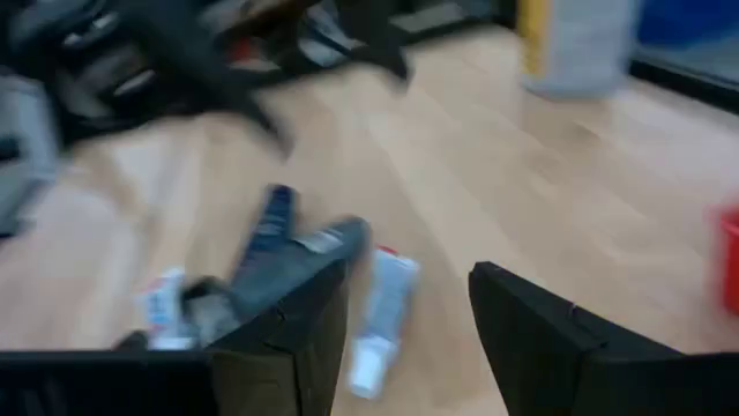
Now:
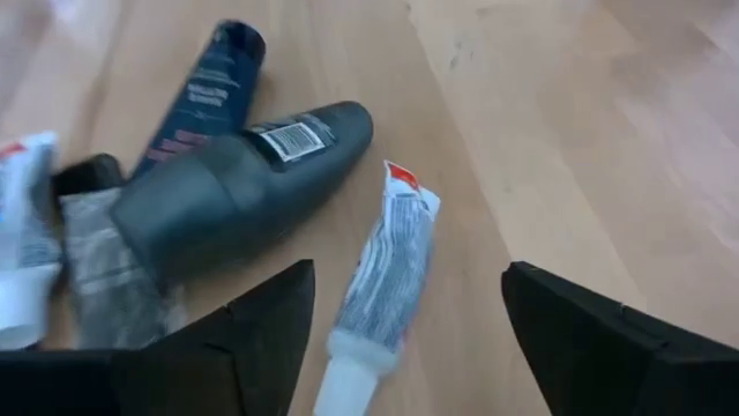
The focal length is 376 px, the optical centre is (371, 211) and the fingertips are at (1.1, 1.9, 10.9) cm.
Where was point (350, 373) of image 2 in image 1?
[368, 356]
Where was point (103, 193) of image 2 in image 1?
[214, 295]
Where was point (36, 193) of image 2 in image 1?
[178, 301]
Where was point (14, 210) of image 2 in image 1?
[170, 311]
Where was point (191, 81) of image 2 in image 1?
[259, 224]
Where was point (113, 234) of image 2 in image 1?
[226, 314]
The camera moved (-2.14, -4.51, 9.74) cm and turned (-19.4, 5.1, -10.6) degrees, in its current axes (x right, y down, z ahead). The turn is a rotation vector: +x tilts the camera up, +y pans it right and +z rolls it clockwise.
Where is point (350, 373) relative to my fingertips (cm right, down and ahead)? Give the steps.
Match in image 1: (368, 356)
Lens distortion: small
Corrected for the turn = (368, 356) rotated by (19.4, -5.1, 10.6) degrees = (322, 217)
Disparity in y = 217 − 373 = -156 px
Pixels from centre = 217 − 211 = 6 px
Depth = (focal length × move down − pixels from centre × move ahead) ÷ disparity = (376 × (-4.51) − 6 × 9.74) ÷ (-156) = (-1695.76 − 58.44) ÷ (-156) = -1754.2 ÷ (-156) = 11.2 cm
Right of the camera = (x − centre x) × depth ÷ focal length = (350 − 371) × 11.2 ÷ 376 = -0.6 cm
Down from the camera = (y − centre y) × depth ÷ focal length = (373 − 211) × 11.2 ÷ 376 = 4.8 cm
From the fingertips = (right, down, depth) − fingertips = (-0.6, 4.8, 11.2) − (1.1, 1.9, 10.9) = (-1.7, 2.9, 0.3) cm
Would the fingertips close on that exact spot? no
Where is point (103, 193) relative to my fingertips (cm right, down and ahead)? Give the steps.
Match in image 1: (214, 295)
Lens distortion: small
Corrected for the turn = (214, 295) rotated by (19.4, -5.1, 10.6) degrees = (172, 133)
Disparity in x = 172 − 103 = 69 px
Pixels from centre = 172 − 371 = -199 px
Depth = (focal length × move right − pixels from centre × move ahead) ÷ disparity = (376 × (-2.14) − (-199) × 9.74) ÷ 69 = (-804.64 − (-1938.26)) ÷ 69 = 1133.62 ÷ 69 = 16.4 cm
Right of the camera = (x − centre x) × depth ÷ focal length = (103 − 371) × 16.4 ÷ 376 = -11.7 cm
Down from the camera = (y − centre y) × depth ÷ focal length = (193 − 211) × 16.4 ÷ 376 = -0.8 cm
From the fingertips = (right, down, depth) − fingertips = (-11.7, -0.8, 16.4) − (1.1, 1.9, 10.9) = (-12.8, -2.7, 5.5) cm
Would the fingertips close on that exact spot? no
